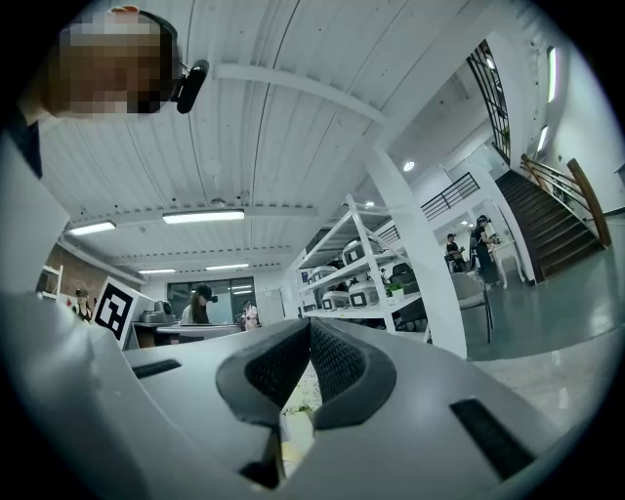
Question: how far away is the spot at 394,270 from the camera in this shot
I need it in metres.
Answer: 2.351 metres

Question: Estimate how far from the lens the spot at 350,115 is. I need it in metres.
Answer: 1.277 metres

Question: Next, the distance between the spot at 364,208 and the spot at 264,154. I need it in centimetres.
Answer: 132.5 centimetres

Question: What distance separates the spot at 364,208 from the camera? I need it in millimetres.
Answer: 1307 millimetres

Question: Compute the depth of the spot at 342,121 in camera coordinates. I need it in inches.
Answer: 52.6 inches

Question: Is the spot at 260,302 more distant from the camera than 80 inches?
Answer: Yes

